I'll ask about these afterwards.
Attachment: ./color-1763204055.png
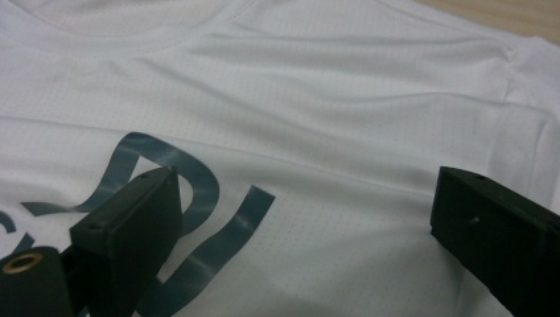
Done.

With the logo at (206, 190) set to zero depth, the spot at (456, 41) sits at 43mm.
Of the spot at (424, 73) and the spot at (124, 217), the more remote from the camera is the spot at (424, 73).
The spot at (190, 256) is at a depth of 95mm.
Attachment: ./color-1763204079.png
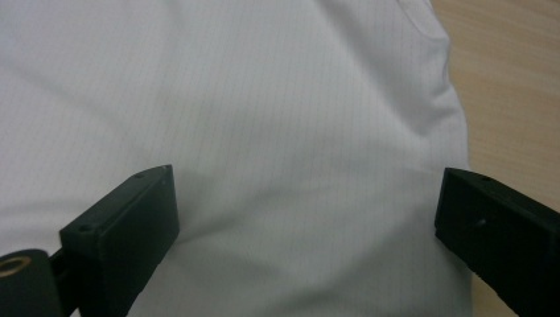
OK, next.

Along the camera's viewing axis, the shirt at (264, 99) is 127mm out.
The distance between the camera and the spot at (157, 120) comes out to 122mm.
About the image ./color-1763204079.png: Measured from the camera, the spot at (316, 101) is 128mm away.
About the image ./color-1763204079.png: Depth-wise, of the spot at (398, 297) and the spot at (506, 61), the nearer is the spot at (398, 297).
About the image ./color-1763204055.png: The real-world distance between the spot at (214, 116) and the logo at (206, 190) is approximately 46mm.
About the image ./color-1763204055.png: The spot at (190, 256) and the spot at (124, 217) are 37mm apart.
